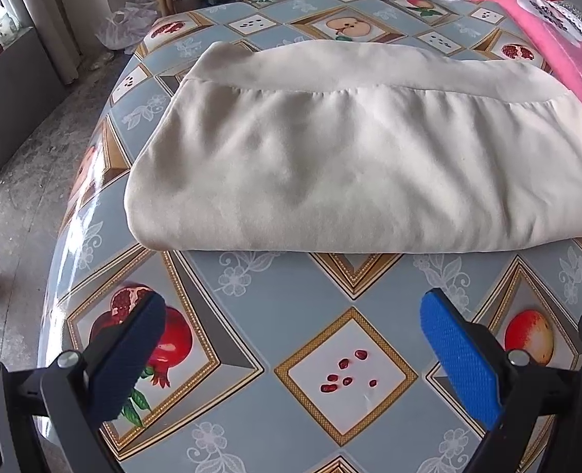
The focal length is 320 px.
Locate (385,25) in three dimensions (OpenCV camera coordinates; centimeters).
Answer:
(14.9, -32.5, 39.8)

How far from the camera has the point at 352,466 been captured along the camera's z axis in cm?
15.9

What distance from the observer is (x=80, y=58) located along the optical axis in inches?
47.05

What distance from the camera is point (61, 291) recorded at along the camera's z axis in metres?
0.215

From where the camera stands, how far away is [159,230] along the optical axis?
0.643 ft

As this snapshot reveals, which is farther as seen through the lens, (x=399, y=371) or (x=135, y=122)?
(x=135, y=122)

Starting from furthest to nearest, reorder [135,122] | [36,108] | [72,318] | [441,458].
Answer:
[36,108] → [135,122] → [72,318] → [441,458]

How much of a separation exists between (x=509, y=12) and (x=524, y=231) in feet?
2.039

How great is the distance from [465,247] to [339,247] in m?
0.093

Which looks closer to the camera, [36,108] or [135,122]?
[135,122]

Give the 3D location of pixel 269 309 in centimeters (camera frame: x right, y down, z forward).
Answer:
(-1.5, 5.0, 21.0)

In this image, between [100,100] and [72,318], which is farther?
[100,100]

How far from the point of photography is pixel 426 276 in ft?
0.716

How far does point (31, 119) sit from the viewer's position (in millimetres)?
957

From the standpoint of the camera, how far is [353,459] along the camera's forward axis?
0.529 ft

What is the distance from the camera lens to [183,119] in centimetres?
25.5

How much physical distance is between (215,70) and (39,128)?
4.178ft

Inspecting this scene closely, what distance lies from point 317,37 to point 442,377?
1.390 ft

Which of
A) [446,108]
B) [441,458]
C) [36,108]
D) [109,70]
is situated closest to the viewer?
[441,458]

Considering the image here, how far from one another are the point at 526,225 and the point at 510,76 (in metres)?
0.232

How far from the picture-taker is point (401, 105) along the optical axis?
0.802 ft

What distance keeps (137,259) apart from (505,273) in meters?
0.296

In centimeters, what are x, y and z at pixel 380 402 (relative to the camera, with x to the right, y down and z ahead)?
(5.6, 10.8, 17.8)
